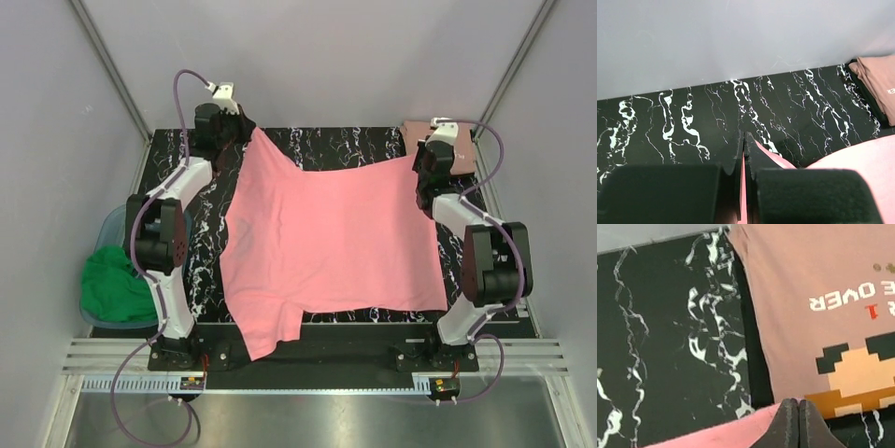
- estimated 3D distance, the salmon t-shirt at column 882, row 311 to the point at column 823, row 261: 0.071 meters
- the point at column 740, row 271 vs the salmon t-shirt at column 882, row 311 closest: the salmon t-shirt at column 882, row 311
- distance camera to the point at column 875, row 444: 0.303 meters
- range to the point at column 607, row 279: 0.421 meters
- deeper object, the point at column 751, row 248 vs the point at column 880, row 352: the point at column 751, row 248
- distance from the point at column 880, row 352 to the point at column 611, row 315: 0.245 meters
